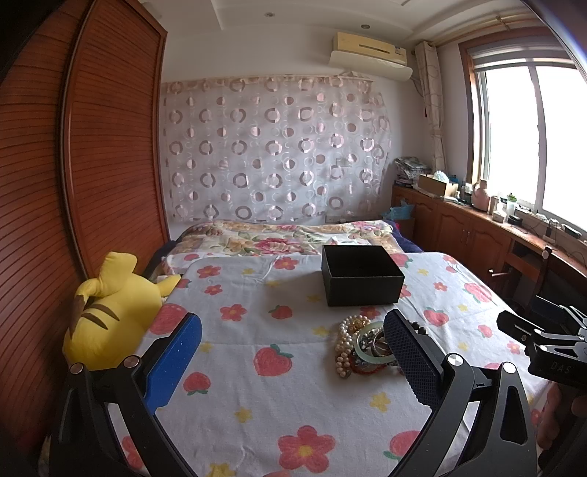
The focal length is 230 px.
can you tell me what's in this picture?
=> two black gripper jaws reach over a printed cloth with a black box and a pile of jewelry on it, in a room with a bed, a wooden wardrobe, curtains and a window.
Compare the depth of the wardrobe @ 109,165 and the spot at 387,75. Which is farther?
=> spot at 387,75
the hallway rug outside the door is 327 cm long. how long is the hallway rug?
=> 327 cm
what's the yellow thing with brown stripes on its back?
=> a plush toy
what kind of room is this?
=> a bedroom
